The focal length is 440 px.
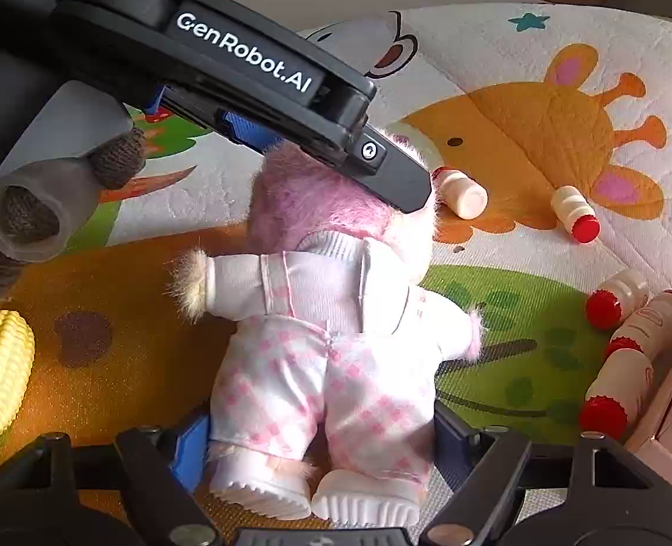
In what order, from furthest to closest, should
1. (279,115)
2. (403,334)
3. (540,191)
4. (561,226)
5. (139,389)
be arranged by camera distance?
(540,191)
(561,226)
(139,389)
(403,334)
(279,115)

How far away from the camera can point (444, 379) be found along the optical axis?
0.18 metres

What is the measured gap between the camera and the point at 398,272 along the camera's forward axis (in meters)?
0.13

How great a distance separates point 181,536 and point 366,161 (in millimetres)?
111

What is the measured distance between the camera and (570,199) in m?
0.29

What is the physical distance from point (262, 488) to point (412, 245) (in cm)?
9.7

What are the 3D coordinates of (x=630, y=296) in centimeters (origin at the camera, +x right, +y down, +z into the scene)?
(16.4, 1.0, 20.3)

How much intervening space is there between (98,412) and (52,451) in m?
0.09

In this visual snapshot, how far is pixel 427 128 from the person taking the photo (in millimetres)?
412

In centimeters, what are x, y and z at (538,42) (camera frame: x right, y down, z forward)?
(20.5, -23.5, 36.3)

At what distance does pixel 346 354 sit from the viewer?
11.6 cm

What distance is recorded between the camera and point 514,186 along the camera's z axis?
1.113 feet

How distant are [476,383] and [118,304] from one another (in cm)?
17.8

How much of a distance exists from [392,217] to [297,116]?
68 mm

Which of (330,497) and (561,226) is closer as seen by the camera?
(330,497)

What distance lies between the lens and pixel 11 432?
13.7 centimetres

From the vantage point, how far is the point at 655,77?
0.29 m

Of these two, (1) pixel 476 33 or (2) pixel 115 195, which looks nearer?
(2) pixel 115 195

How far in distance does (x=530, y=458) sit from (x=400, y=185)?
9.8cm

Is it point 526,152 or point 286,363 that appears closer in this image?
point 286,363

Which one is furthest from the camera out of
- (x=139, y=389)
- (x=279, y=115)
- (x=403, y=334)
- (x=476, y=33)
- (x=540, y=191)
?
(x=476, y=33)

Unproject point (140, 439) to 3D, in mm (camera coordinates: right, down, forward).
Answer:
(-42, 35, 82)

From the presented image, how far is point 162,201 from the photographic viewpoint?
0.30m
